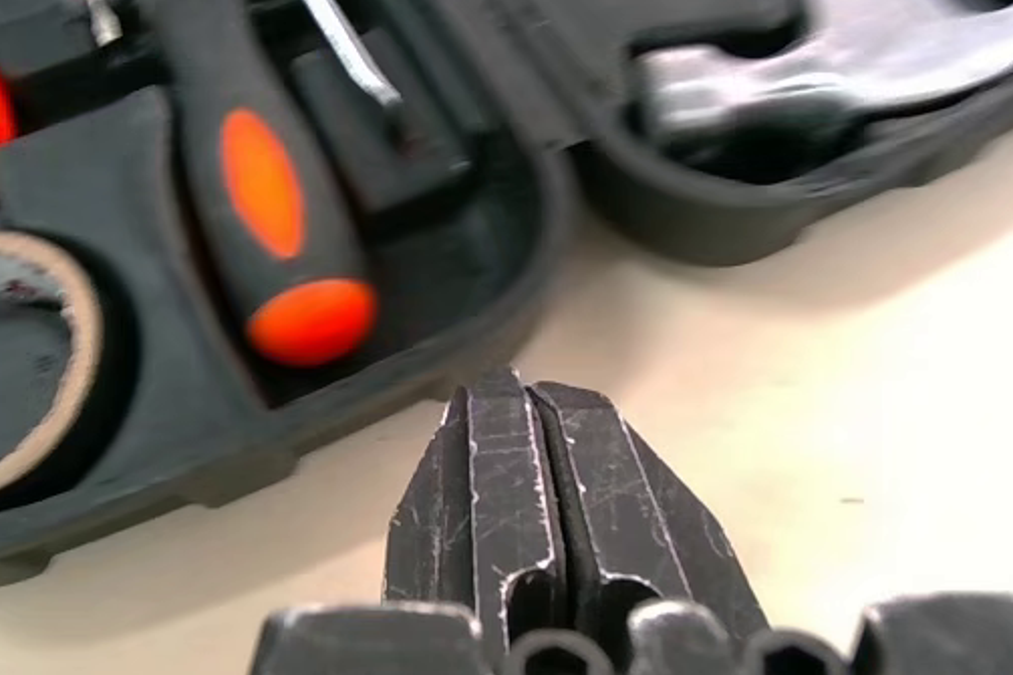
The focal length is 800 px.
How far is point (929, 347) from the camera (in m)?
0.155
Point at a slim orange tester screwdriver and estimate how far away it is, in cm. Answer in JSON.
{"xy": [272, 214], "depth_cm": 14.7}
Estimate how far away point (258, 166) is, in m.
0.151
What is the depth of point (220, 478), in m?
0.134
